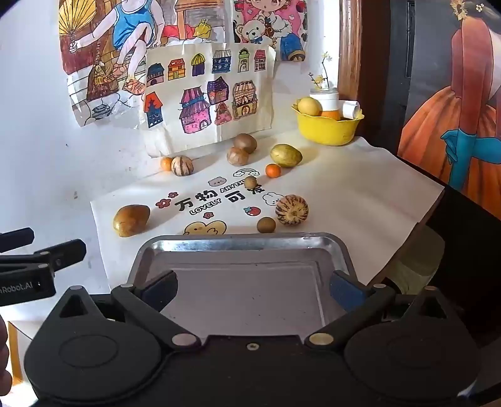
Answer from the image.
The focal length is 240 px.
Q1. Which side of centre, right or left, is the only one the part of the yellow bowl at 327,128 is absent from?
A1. left

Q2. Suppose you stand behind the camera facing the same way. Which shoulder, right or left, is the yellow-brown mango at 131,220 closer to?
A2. left

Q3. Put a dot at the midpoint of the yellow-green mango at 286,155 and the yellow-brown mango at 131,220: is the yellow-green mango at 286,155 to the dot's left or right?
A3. right

